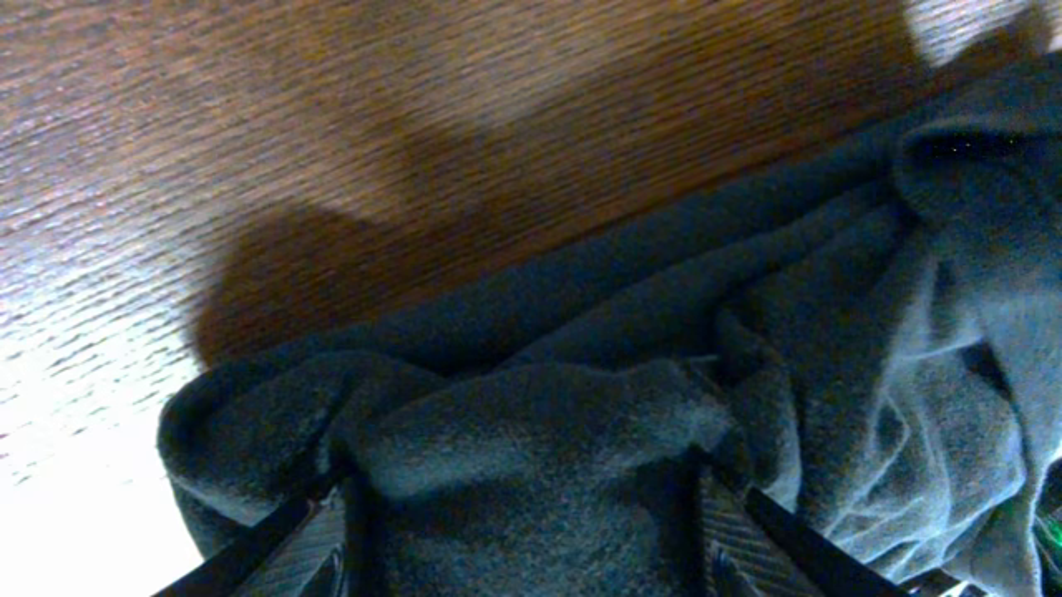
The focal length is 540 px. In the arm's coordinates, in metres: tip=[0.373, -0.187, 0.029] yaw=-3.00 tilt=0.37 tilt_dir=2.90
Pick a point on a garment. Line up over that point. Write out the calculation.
Garment: at (531, 448)
Going straight down, the gripper lands at: (528, 490)
Error right in the image ≈ -0.001 m
Error up in the image ≈ 0.017 m
Image right, in the arm's axes = (cos(yaw), sin(yaw)) = (cos(-3.00), sin(-3.00)) = (-0.990, -0.141)
Image up, in the arm's axes = (-sin(yaw), cos(yaw)) = (0.141, -0.990)
Move = error right × image right + error up × image up = -0.001 × (-0.990, -0.141) + 0.017 × (0.141, -0.990) = (0.003, -0.017) m
Goal = tip + move = (0.373, -0.187) + (0.003, -0.017) = (0.376, -0.204) m
Length of the move = √(0.003² + (-0.017)²) = 0.017 m
Lined up before the move (within 0.02 m)? 0.017 < 0.02, so yes
